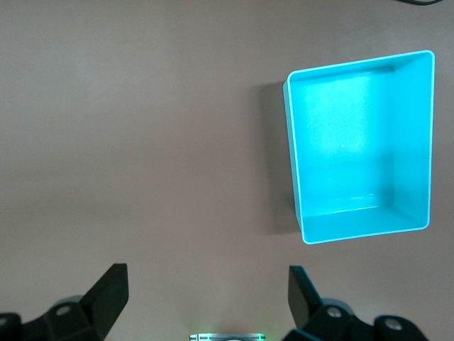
[request] Relative to where the hand is now, is the bin at <295, 155> left or right?
[A] left
[B] right
[reply] B
[request] Ignoring left-right and up-down, how far ahead of the fingers along the gripper's pointing direction is the bin at <295, 155>?
[A] 56 cm
[B] 93 cm
[C] 34 cm
[reply] C
[request] What's the vertical misalignment between the gripper heading and the bin at <295, 155>, seen in the wrist cam?
[A] up: 5 cm
[B] down: 5 cm
[reply] A
